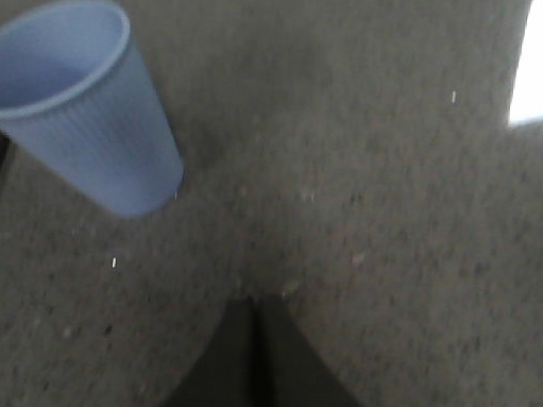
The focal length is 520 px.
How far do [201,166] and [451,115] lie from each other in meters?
0.153

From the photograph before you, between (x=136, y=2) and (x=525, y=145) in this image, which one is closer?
(x=525, y=145)

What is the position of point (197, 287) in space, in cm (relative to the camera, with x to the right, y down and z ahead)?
(-4.0, 4.5, 27.7)

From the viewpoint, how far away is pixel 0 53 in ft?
0.785

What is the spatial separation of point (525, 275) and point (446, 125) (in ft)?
0.327

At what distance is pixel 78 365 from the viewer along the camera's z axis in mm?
264

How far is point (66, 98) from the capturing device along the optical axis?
20.8 cm

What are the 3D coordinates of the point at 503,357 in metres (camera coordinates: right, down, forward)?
(0.098, 0.065, 0.229)

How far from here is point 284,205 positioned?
0.297m

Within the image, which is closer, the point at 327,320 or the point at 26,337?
the point at 327,320

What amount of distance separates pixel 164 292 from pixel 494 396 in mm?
163

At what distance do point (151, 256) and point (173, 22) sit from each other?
0.729ft

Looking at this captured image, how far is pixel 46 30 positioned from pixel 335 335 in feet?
0.664

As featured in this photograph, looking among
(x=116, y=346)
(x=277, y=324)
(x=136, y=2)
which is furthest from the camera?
(x=136, y=2)

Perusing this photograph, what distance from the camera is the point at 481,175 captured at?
28.3 cm

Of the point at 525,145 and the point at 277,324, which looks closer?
the point at 277,324

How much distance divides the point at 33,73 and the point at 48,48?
0.049 ft

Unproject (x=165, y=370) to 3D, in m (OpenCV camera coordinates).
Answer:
(-0.052, 0.081, 0.255)

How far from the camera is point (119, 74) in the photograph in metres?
0.221

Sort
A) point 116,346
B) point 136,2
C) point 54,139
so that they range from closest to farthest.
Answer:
1. point 54,139
2. point 116,346
3. point 136,2

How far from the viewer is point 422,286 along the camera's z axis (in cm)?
25.4

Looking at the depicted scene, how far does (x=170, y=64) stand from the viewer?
0.395 metres

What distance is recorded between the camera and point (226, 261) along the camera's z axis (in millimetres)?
283
